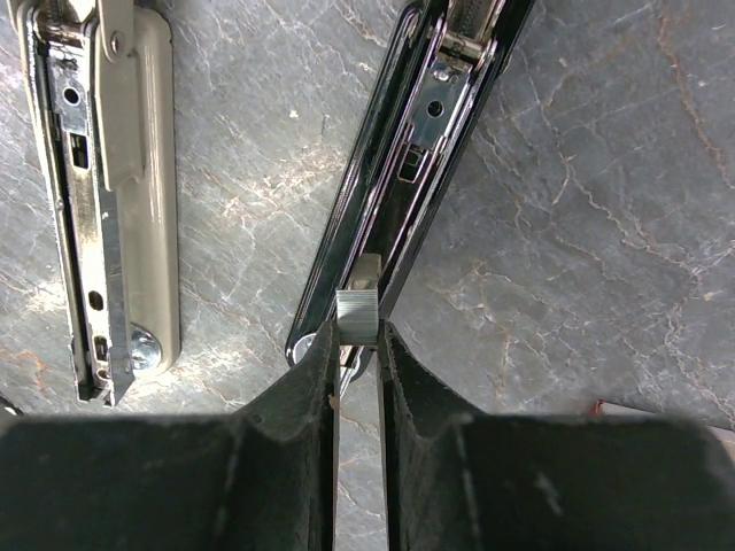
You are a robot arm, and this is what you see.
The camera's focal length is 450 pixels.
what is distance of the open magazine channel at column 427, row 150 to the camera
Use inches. Roughly 5.4 inches
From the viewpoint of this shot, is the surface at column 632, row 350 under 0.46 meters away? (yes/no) Yes
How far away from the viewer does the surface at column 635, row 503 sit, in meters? Roughly 0.030 meters
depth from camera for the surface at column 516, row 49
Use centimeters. Roughly 12.9 centimeters
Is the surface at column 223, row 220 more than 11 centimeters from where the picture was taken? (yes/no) Yes
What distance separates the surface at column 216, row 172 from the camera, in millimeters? Roughly 158 millimeters
